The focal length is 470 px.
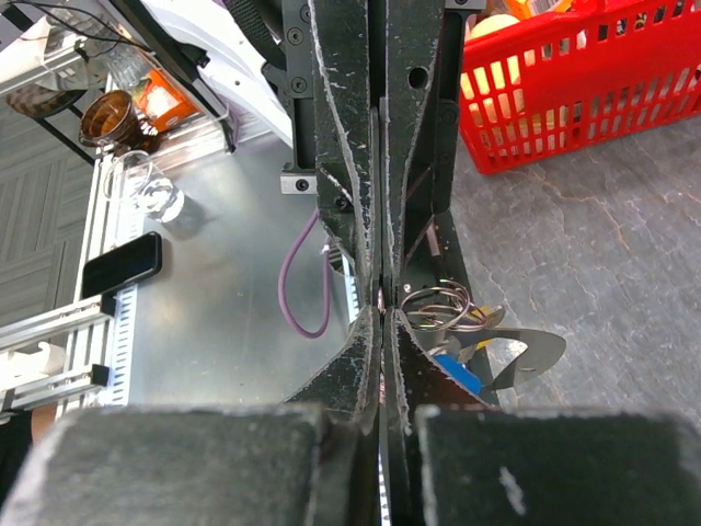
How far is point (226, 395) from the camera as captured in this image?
620mm

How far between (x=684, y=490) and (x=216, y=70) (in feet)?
1.653

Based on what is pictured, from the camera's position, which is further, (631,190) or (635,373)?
(631,190)

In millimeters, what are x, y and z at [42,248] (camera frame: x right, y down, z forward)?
(-1367, -66, 2204)

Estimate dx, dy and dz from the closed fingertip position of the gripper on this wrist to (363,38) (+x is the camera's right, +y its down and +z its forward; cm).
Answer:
(-0.6, -9.6, 1.6)

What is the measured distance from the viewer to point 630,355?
0.463 meters

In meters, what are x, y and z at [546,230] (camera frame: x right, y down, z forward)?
(0.235, -0.039, 0.549)

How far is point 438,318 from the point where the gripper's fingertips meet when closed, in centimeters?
40.5

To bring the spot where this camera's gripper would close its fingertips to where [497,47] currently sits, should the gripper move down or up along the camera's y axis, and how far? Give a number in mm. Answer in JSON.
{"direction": "up", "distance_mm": 199}

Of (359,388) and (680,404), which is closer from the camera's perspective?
(359,388)

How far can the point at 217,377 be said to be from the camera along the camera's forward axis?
636 mm

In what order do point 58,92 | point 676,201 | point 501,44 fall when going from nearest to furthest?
point 501,44 → point 676,201 → point 58,92

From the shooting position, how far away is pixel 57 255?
214.2cm

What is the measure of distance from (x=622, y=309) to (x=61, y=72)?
1.277 m

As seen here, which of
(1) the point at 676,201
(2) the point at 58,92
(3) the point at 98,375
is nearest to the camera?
(1) the point at 676,201

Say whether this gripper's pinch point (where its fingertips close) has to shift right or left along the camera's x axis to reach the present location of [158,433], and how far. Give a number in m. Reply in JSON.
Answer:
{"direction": "left", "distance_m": 0.024}

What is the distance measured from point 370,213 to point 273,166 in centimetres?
62.9

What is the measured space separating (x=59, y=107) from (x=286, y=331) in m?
1.208

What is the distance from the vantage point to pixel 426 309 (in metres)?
0.552

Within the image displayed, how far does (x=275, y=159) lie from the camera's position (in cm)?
75.7

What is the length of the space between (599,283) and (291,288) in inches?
15.12

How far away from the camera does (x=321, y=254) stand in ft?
2.140

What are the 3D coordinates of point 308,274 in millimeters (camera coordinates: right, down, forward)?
(-56, 16, 647)

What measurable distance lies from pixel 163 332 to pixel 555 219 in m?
0.557

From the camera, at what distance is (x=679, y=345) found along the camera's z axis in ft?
1.472

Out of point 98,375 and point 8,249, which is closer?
point 98,375

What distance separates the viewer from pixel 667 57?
0.429 metres
